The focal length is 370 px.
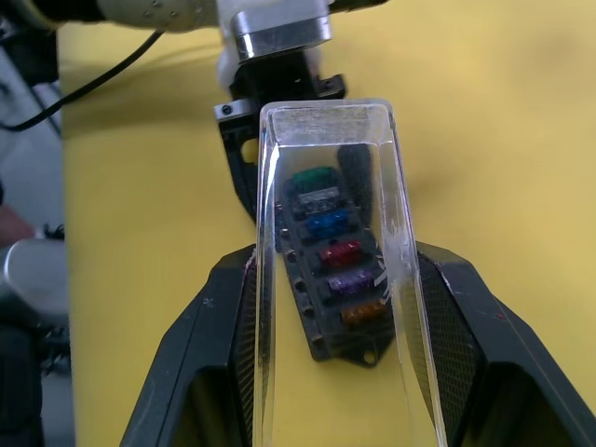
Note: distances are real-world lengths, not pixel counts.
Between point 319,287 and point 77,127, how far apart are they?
221mm

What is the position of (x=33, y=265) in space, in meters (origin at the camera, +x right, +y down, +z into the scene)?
(-0.265, 0.046, 0.355)

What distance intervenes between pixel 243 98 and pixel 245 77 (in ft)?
0.042

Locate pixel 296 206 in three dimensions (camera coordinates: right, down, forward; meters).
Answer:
(-0.001, -0.006, 0.171)

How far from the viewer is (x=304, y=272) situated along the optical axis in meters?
0.163

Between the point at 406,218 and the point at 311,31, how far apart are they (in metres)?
0.096

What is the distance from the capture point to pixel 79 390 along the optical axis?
17.5 cm

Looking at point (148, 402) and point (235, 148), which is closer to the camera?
point (148, 402)

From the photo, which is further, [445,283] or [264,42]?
[264,42]

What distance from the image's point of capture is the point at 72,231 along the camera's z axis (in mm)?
220

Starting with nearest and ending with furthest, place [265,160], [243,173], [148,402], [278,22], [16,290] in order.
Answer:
[148,402] → [265,160] → [278,22] → [243,173] → [16,290]

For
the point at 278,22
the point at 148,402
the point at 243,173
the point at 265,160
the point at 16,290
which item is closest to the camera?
the point at 148,402

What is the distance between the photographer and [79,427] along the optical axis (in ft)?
0.546

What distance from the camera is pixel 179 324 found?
6.5 cm

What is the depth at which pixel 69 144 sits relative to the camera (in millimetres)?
254

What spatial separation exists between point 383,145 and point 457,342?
0.225 feet

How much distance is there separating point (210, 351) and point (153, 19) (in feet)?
0.771

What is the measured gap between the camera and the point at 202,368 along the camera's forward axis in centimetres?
5.9

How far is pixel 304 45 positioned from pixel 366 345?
131 mm

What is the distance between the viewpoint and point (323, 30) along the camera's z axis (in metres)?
0.149

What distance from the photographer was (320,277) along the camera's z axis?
0.160m

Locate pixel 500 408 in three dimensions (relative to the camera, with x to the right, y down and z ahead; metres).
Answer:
(0.034, 0.032, 0.061)

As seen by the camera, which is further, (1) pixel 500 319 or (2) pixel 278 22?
(2) pixel 278 22
